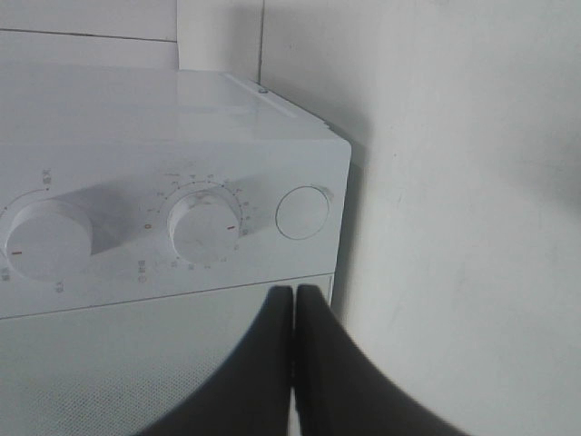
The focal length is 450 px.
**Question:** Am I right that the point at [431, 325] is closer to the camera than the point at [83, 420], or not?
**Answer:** Yes

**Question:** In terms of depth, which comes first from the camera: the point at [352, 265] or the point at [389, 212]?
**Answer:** point at [389, 212]

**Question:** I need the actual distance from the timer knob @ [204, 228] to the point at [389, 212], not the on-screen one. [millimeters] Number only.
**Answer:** 109

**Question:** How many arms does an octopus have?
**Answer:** An octopus has eight arms.

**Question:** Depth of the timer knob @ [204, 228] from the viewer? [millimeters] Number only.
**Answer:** 242

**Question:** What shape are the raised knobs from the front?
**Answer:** Round

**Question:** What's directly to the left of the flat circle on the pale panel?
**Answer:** A raised knob with small markings around it is to its left.

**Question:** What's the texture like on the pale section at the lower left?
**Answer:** It's covered in a fine pattern of tiny dots.

